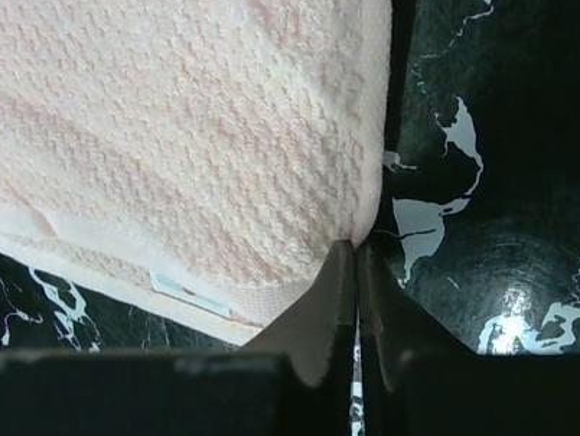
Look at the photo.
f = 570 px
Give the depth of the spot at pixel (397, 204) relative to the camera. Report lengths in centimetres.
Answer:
13.7 cm
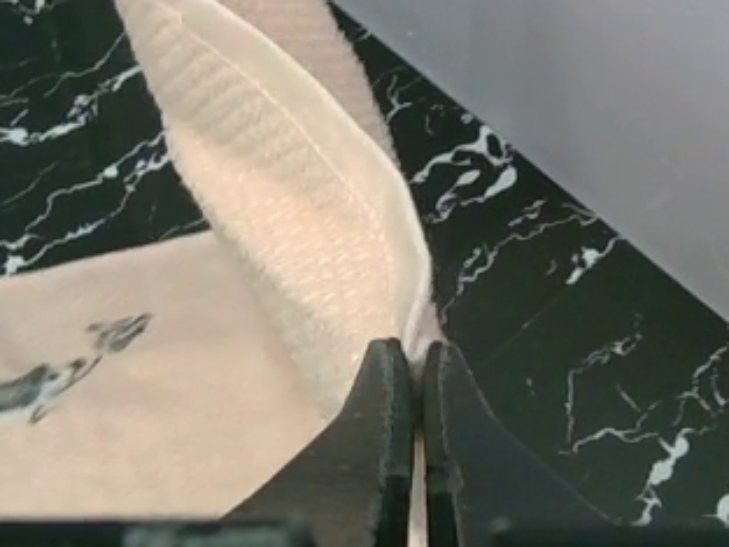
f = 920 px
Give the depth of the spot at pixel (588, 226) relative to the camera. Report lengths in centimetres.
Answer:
48.4 cm
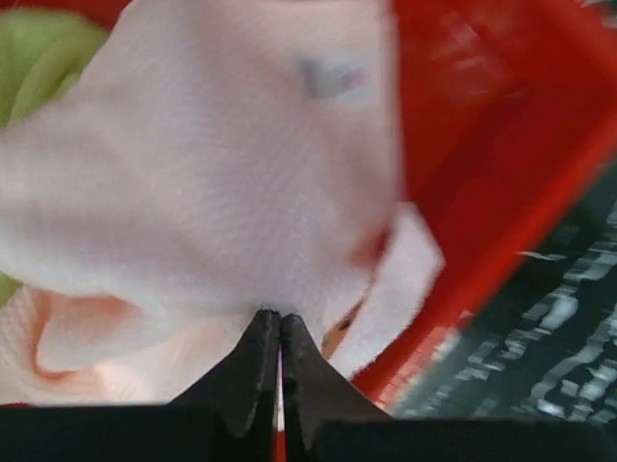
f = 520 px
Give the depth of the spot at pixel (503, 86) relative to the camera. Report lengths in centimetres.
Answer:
31.6 cm
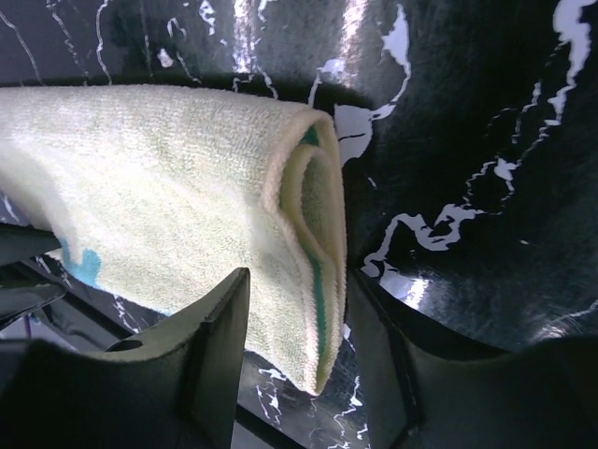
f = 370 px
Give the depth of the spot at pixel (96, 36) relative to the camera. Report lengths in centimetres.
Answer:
15.2 cm
